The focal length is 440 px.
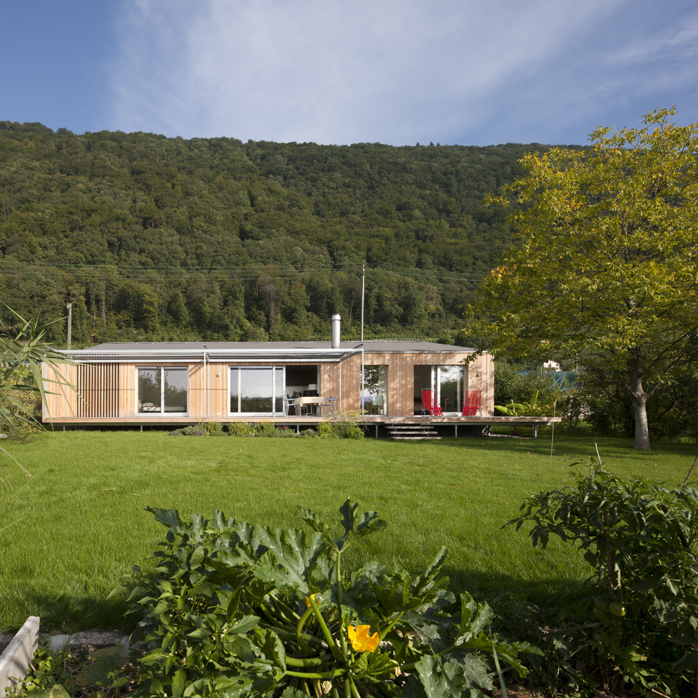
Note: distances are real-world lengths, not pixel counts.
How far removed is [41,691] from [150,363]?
13.8 m

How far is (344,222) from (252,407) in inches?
1437

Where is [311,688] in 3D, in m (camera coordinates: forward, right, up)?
(1.29, -0.11, -1.01)

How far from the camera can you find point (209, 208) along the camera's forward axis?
44.5m

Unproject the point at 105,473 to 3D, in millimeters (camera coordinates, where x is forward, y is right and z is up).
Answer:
(5961, -3341, -1699)

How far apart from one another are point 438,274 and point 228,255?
64.5 feet

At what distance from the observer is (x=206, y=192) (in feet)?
151

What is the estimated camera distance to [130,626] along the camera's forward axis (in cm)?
205

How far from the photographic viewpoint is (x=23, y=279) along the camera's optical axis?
28.0 metres

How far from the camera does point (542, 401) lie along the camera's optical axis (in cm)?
1510

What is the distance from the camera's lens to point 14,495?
4.65 meters

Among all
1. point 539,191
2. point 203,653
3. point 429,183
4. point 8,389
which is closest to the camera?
point 203,653

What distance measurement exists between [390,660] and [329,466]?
5.71 m

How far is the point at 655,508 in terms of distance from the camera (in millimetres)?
1382

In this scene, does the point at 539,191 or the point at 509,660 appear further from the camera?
the point at 539,191

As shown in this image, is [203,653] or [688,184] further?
[688,184]

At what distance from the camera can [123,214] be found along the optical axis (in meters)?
40.6

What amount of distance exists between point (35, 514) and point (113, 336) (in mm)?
30666

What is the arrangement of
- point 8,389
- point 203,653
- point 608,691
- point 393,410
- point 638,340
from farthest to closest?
1. point 393,410
2. point 638,340
3. point 8,389
4. point 608,691
5. point 203,653

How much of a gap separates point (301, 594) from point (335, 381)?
1360 centimetres

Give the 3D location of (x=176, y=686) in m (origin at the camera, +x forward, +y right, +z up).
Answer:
(0.99, -0.39, -0.77)

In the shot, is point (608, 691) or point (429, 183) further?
point (429, 183)

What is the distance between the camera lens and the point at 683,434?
13.5m
